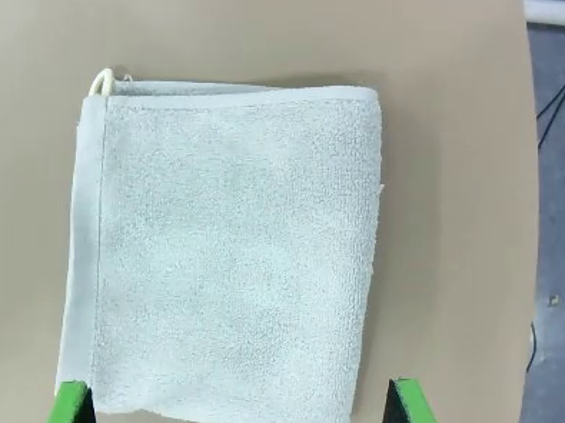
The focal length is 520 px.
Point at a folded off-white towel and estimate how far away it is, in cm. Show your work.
Position in the image: (228, 276)
Opposite edges: (70, 243), (372, 268)
Apparent size = √((372 − 70)² + (268 − 243)²) = 303 px
True size ≈ 16.2 cm
Depth = focal length × true size / apparent size = 520 × 16.2 / 303 = 27.8 cm
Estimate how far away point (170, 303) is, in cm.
27.3
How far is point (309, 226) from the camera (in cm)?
25.8
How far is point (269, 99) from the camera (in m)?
0.267
